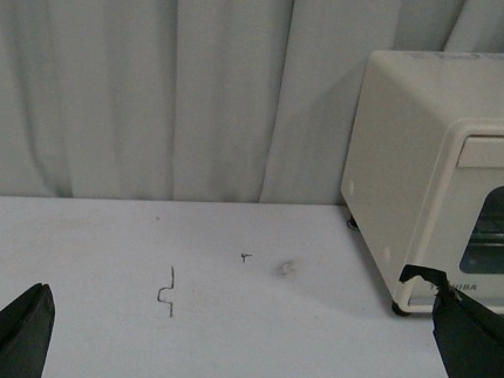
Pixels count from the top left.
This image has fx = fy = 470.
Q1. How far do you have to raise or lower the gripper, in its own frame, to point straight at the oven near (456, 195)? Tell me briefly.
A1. Move the gripper 10.7cm down.

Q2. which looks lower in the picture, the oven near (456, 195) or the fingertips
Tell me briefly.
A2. In the picture, the fingertips appear lower than the oven near (456, 195).

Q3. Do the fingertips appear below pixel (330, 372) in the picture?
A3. No.

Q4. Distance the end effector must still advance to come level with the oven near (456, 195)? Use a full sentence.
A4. In the gripper's forward direction, the gap from the tips to the oven near (456, 195) measures 21.8cm.

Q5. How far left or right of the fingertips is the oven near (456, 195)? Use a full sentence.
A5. For the fingers to line up with the oven near (456, 195), the hand should shift 18.7cm to the right.

